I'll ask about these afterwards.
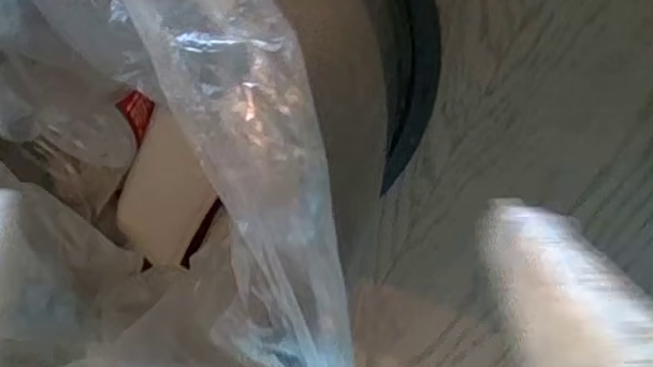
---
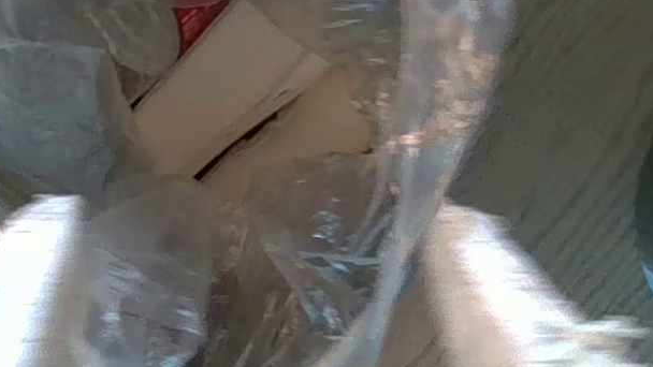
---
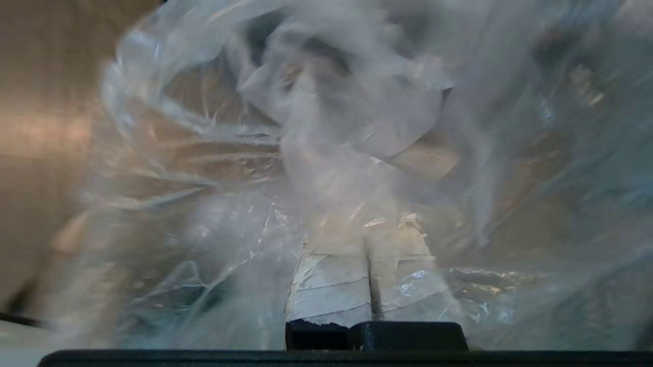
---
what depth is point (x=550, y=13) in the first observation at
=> It's about 41.7 cm away.
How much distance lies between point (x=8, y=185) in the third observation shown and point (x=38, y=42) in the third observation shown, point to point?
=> I get 36.0 cm.
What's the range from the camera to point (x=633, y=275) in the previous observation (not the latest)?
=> About 46.1 cm.
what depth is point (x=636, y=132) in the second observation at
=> 44.4 cm or so.
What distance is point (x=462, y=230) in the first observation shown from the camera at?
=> Somewhere near 45.2 cm.
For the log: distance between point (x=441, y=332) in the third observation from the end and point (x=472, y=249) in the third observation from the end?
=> They're about 6.0 cm apart.
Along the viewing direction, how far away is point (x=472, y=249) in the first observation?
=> Roughly 45.6 cm.
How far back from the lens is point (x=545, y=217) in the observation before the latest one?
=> About 46.0 cm.
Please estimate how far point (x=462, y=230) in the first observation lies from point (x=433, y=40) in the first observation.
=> My estimate is 11.6 cm.
